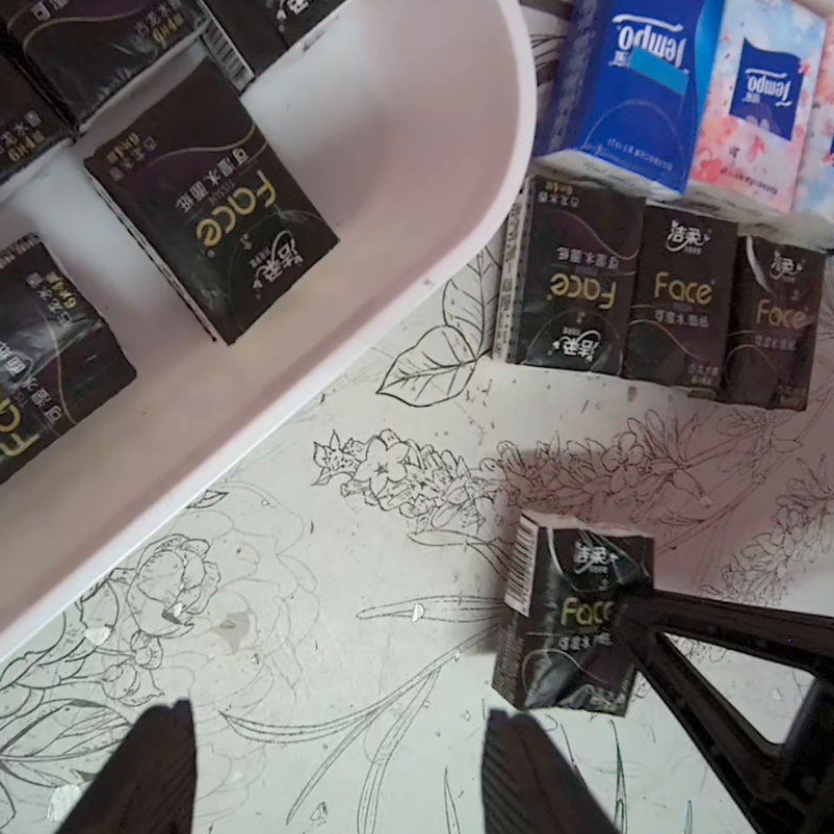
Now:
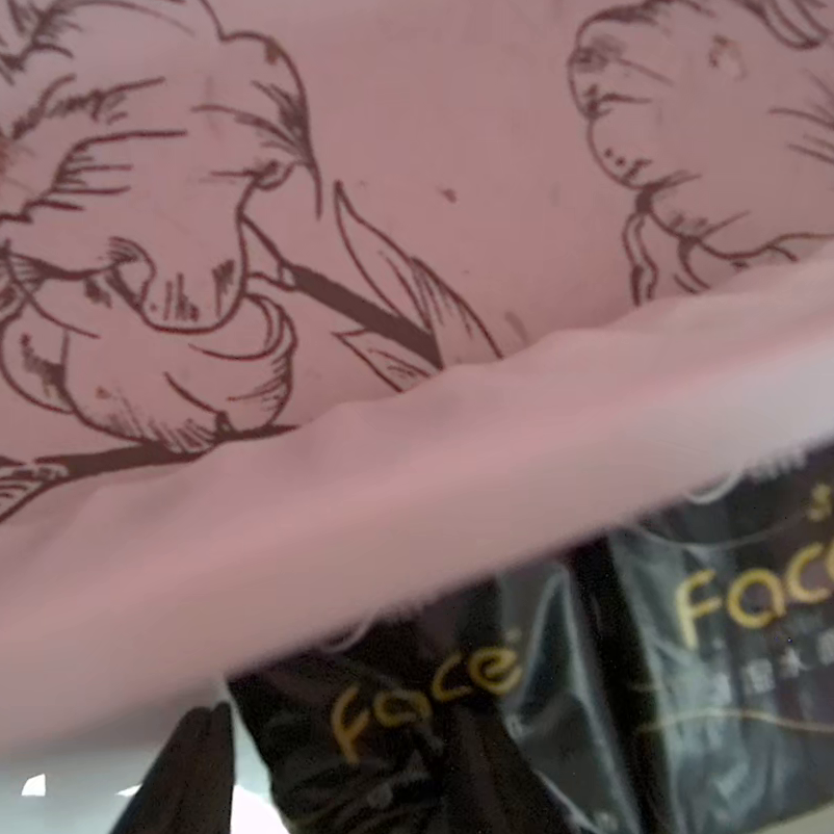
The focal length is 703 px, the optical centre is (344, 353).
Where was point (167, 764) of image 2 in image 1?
on the gripper
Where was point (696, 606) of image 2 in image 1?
out of view
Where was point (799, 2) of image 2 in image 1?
out of view
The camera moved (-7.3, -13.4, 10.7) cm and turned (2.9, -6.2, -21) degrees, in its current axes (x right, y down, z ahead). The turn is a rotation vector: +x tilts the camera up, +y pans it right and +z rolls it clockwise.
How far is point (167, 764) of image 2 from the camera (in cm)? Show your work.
In image 1: it moves with the camera, so can't triangulate
Estimated depth ≈ 8.1 cm
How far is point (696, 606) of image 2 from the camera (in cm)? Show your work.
In image 1: out of view, so can't triangulate
Estimated depth ≈ 8.4 cm
